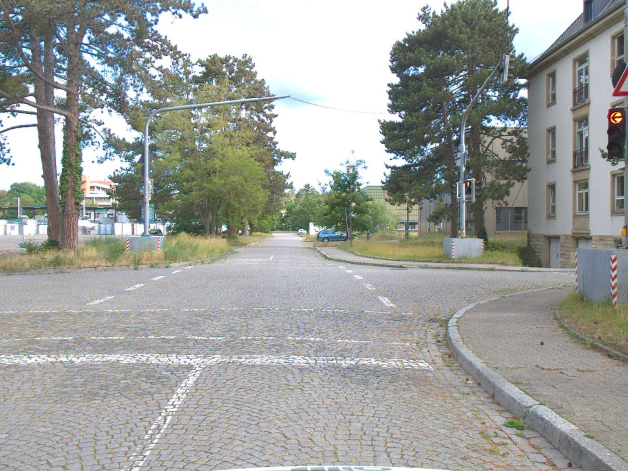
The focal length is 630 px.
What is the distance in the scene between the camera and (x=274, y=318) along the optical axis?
1087 cm

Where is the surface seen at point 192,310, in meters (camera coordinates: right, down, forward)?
(-2.28, 1.34, 11.90)

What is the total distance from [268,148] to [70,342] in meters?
62.7

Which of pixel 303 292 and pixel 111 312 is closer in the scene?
pixel 111 312

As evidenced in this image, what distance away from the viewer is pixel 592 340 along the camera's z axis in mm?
8066

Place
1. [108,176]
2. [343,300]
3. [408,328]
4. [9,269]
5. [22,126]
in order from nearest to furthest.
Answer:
[408,328], [343,300], [9,269], [22,126], [108,176]

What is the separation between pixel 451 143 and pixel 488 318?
3764 centimetres

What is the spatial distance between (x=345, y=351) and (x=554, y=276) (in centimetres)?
1403

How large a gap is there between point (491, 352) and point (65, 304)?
29.1ft

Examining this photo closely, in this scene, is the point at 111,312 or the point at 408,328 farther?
the point at 111,312

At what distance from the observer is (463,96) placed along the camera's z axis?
1917 inches

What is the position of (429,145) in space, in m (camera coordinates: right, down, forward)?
(8.14, -6.05, 44.81)

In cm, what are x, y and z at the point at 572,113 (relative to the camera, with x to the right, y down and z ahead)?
(1557, -699, 3829)

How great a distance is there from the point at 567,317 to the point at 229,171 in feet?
160

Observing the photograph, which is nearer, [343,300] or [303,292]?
[343,300]

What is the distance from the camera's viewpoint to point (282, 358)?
303 inches

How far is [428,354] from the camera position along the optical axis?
27.0 feet

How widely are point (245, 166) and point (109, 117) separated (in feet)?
82.7

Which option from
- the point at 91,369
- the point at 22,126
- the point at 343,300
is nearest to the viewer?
the point at 91,369

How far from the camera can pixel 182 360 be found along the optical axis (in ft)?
24.7

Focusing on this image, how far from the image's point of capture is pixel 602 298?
10.6m

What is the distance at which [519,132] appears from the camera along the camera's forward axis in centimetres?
4656

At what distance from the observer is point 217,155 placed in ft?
189
